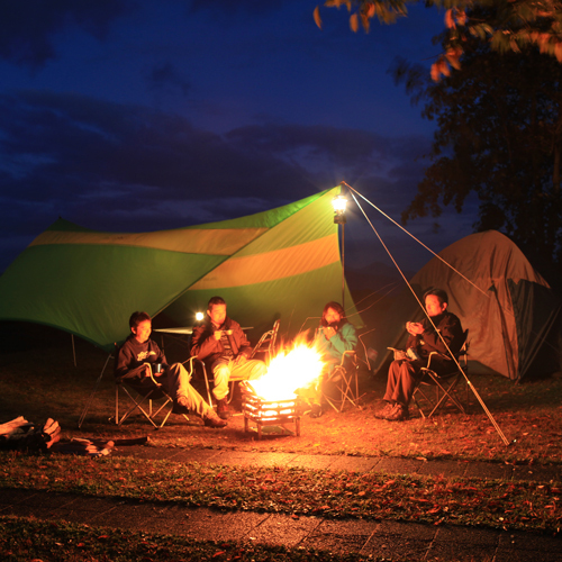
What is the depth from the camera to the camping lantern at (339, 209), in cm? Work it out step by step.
Edges: (340, 195), (338, 224)
Real size parallel to the image plane ~ 30.1 cm
Size in pixels = sqrt((340 - 338)**2 + (224 - 195)**2) = 29 px
Focal length ~ 570 px
Depth = focal length * real size / size in pixels = 570 * 30.1 / 29 = 591.6 cm
